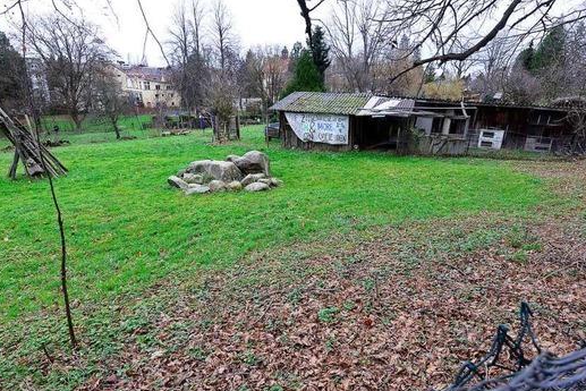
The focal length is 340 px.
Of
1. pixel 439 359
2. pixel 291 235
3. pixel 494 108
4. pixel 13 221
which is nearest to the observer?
pixel 439 359

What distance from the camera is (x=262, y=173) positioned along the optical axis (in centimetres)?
1201

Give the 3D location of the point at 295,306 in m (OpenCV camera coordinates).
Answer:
(0.03, 1.40, 4.32)

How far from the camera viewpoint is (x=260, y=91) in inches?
1590

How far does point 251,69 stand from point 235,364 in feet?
131

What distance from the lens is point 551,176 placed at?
11.8 metres

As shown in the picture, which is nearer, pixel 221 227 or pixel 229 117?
pixel 221 227

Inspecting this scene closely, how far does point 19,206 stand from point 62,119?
3478cm

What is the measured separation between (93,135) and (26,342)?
3222 centimetres

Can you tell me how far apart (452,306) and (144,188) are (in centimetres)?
1019

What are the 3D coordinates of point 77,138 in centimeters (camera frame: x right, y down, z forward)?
(-1777, -467, 2930)

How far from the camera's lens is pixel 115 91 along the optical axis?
3461 centimetres

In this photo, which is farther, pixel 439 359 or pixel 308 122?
pixel 308 122

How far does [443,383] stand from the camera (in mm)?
2897

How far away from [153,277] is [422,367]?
4320 mm

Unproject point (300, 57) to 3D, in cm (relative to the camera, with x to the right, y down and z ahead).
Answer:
(67, -1104, 2782)

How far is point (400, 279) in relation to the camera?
4747 mm

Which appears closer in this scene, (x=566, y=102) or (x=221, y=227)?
(x=221, y=227)

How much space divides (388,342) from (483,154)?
16.4 m

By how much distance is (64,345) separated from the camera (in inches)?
159

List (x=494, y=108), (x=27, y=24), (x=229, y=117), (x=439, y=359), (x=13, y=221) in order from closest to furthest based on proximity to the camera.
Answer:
(x=27, y=24) → (x=439, y=359) → (x=13, y=221) → (x=494, y=108) → (x=229, y=117)

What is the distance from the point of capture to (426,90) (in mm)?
33242

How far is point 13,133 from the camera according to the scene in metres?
11.9
